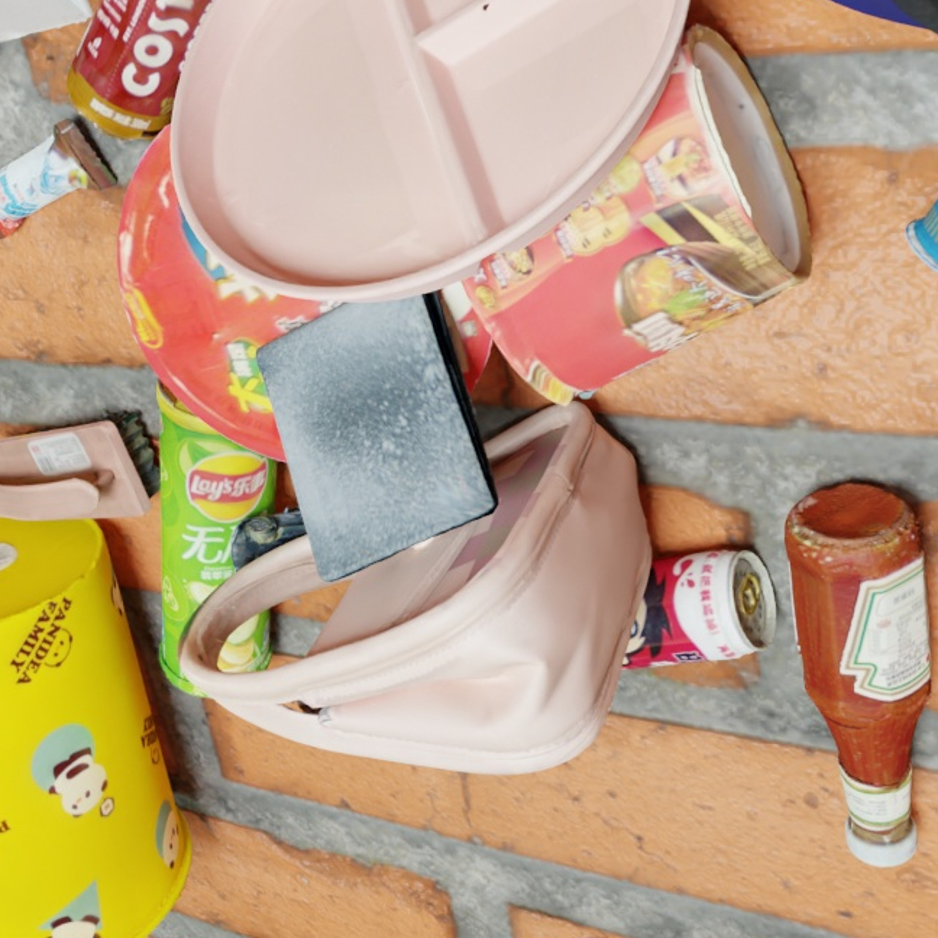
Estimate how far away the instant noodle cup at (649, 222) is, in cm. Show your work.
Opposite edges: (774, 118), (534, 390)
Actual size ≈ 14.7 cm
Size in pixels = √((774 - 534)² + (390 - 118)²) = 363 px
Focal length ≈ 1330 px
Distance = focal length × actual size / size in pixels = 1330 × 14.7 / 363 = 53.9 cm
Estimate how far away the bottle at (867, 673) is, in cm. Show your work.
Opposite edges: (846, 483), (894, 866)
Actual size ≈ 18.4 cm
Size in pixels = √((894 - 846)² + (866 - 483)²) = 386 px
Distance = focal length × actual size / size in pixels = 1330 × 18.4 / 386 = 63.4 cm
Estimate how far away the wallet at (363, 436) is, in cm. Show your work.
Opposite edges: (344, 303), (410, 546)
Actual size ≈ 11.4 cm
Size in pixels = √((410 - 344)² + (546 - 303)²) = 252 px
Distance = focal length × actual size / size in pixels = 1330 × 11.4 / 252 = 60.2 cm
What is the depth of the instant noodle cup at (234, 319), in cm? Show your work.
Opposite edges: (124, 196), (477, 383)
Actual size ≈ 19.6 cm
Size in pixels = √((477 - 124)² + (383 - 196)²) = 399 px
Distance = focal length × actual size / size in pixels = 1330 × 19.6 / 399 = 65.3 cm
